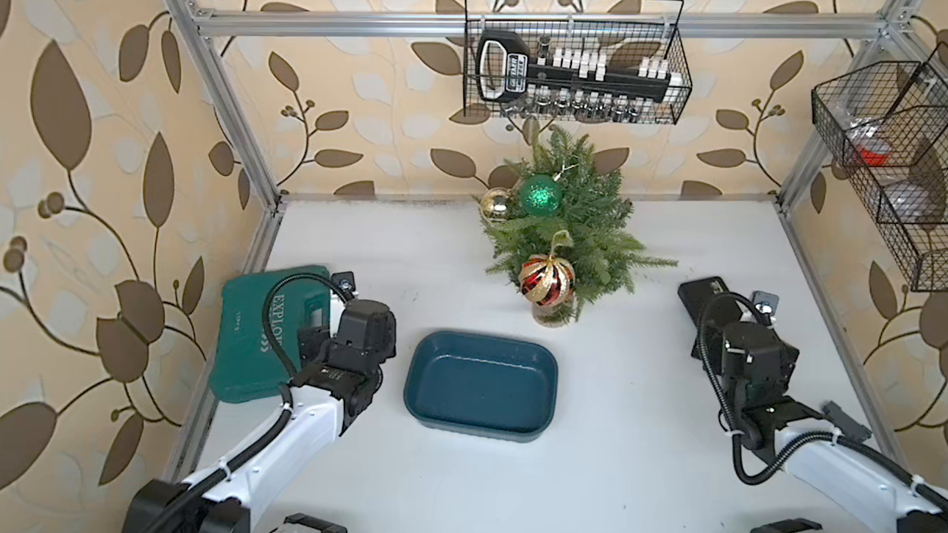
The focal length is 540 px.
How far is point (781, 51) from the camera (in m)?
0.995
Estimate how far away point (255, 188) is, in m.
1.215
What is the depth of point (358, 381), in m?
0.637
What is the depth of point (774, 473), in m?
0.583
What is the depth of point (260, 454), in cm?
49.7
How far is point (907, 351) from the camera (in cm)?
91.9
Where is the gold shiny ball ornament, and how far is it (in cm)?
(497, 205), 79.9 cm
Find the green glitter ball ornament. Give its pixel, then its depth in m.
(542, 195), 0.718 m
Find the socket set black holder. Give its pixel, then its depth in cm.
(505, 71), 86.8 cm
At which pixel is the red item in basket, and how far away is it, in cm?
(873, 152), 82.7 cm
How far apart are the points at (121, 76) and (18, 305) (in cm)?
35.9
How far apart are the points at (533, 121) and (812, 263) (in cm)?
68.1
